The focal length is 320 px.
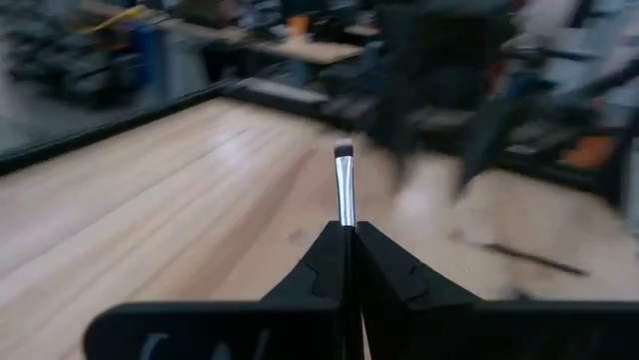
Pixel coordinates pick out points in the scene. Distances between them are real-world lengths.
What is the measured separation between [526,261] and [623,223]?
243 millimetres

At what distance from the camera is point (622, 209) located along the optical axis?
1.590 feet

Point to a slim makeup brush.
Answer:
(345, 180)

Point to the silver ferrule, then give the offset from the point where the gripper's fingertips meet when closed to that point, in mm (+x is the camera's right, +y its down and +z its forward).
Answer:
[345, 215], offset (-2, -8, -4)

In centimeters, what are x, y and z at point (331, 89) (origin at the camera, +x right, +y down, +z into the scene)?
(0.8, -7.8, 27.0)

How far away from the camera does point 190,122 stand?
54.2cm

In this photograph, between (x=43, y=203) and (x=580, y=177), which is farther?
(x=580, y=177)

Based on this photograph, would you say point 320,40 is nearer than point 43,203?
No

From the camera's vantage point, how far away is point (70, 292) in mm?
233

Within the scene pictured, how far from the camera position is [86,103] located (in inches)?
96.82

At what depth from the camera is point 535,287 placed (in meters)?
0.325

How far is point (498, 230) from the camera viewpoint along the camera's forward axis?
0.409 m

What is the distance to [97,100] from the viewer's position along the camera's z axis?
2.493 metres

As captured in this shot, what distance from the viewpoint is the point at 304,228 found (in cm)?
34.5

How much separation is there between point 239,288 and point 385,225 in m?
0.186

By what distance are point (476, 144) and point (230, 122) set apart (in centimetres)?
44.4

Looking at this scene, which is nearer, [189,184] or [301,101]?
[189,184]

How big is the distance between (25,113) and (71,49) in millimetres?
549

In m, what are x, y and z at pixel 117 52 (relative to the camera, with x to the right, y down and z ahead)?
(-1.656, -1.051, 2.586)
